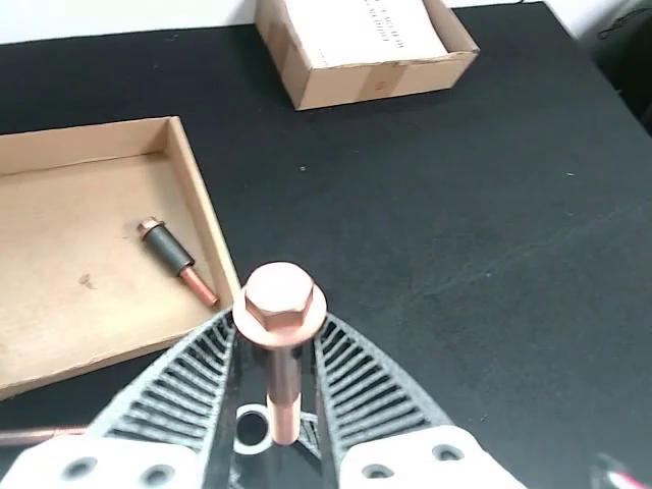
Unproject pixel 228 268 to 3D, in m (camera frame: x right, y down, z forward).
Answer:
(-0.057, 0.019, 0.299)

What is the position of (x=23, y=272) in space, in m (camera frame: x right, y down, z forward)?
(-0.175, 0.020, 0.277)

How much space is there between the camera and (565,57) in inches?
22.13

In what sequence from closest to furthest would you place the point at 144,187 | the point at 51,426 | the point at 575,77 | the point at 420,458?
the point at 420,458
the point at 51,426
the point at 144,187
the point at 575,77

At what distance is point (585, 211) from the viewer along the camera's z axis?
45.9cm

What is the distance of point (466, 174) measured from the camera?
0.432 m

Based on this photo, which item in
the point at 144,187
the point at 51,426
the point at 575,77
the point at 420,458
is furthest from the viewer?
the point at 575,77

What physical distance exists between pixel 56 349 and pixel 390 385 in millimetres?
238

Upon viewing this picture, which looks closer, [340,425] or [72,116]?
[340,425]

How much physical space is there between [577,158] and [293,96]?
0.309 meters

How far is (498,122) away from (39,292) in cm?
43.1

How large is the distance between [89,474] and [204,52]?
0.387m

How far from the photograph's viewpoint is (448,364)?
13.70 inches

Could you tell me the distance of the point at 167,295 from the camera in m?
0.297

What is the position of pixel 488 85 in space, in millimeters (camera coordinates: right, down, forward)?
(183, -164, 497)

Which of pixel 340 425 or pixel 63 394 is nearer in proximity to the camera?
pixel 340 425

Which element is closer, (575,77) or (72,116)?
(72,116)

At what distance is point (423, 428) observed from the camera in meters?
0.084

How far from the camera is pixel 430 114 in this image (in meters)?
0.452

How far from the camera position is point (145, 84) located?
0.364m

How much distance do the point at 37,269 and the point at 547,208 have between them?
426 millimetres

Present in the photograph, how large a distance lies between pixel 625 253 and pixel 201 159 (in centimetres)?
40.7

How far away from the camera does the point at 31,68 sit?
345 mm
